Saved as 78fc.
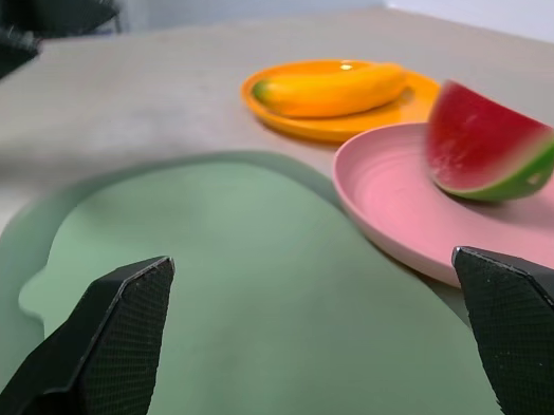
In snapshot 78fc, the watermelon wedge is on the right.
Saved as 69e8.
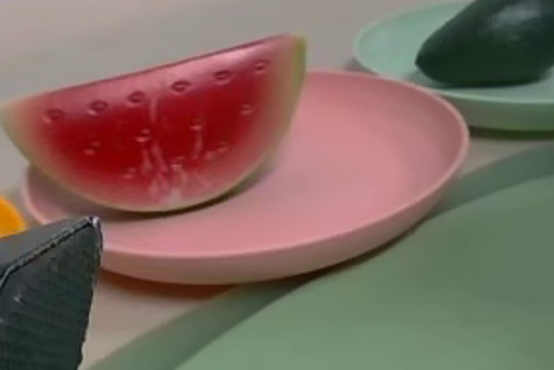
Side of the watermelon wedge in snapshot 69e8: left.
